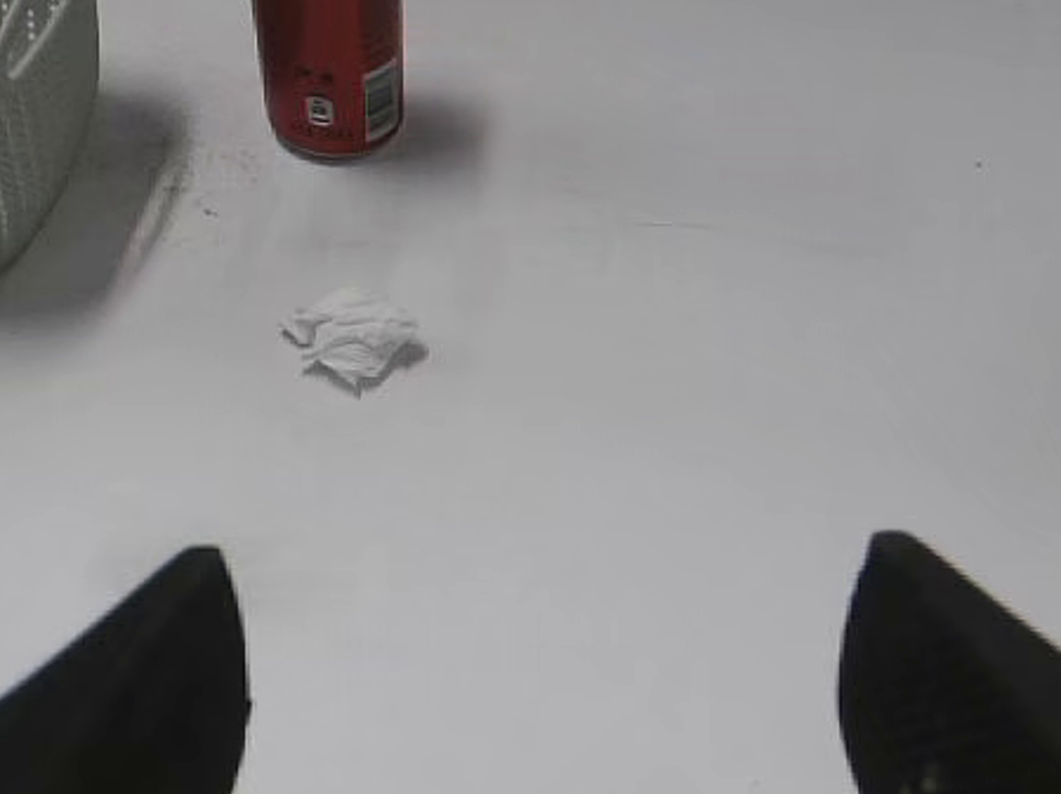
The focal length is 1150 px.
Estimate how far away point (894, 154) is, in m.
0.50
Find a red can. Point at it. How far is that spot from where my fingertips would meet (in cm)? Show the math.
Where the fingertips would meet: pixel (552, 638), depth: about 12.1 cm
Red can: pixel (319, 15), depth: about 41.3 cm
Ahead = object depth - fingertip depth = 41.3 - 12.1 = 29.2 cm
Right of the fingertips: about -8.6 cm
Down from the fingertips: about -16.1 cm
Straight-line distance = sqrt(ahead^2 + right^2 + down^2) = sqrt(29.2^2 + (-8.6)^2 + (-16.1)^2) = 34.4 cm
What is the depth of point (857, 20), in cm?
56.2
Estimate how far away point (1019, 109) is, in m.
0.52
